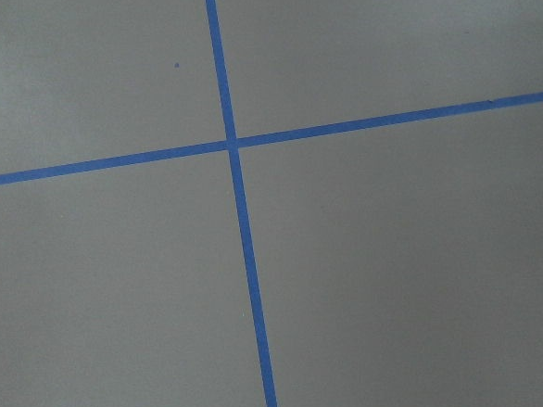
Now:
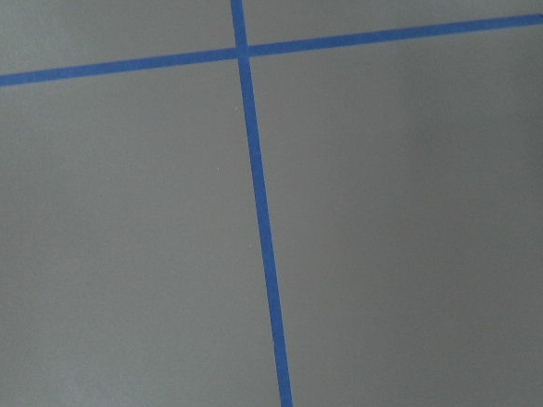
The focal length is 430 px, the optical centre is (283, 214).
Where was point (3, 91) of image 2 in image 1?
[25, 184]
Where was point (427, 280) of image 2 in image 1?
[404, 340]
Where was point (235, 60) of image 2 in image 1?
[226, 151]
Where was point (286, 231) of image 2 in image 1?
[275, 299]
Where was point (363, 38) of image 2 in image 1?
[336, 128]
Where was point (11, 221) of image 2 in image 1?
[30, 299]
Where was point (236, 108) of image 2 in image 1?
[228, 192]
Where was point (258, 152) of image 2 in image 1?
[247, 230]
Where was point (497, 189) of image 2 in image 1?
[462, 255]
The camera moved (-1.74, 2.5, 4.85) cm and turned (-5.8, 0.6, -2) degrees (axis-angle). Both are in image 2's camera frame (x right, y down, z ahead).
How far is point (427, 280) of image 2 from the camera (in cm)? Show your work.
In image 1: (404, 340)
Lens distortion: small
Without the rotation = (404, 340) rotated by (5.8, -0.6, 2) degrees = (393, 298)
Parallax in x = 393 − 427 = -34 px
Pixels from centre = 393 − 283 = 110 px
Depth = (focal length × move right − pixels from centre × move ahead) ÷ parallax = (430 × (-1.74) − 110 × 4.85) ÷ (-34) = (-748.2 − 533.5) ÷ (-34) = -1281.7 ÷ (-34) = 37.7 cm
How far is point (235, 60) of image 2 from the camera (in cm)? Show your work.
In image 1: (226, 151)
Lens distortion: small
Without the rotation = (226, 151) rotated by (5.8, -0.6, 2) degrees = (223, 103)
Parallax in y = 103 − 60 = 43 px
Pixels from centre = 103 − 214 = -111 px
Depth = (focal length × move down − pixels from centre × move ahead) ÷ parallax = (430 × 2.5 − (-111) × 4.85) ÷ 43 = (1075 − (-538.35)) ÷ 43 = 1613.35 ÷ 43 = 37.5 cm
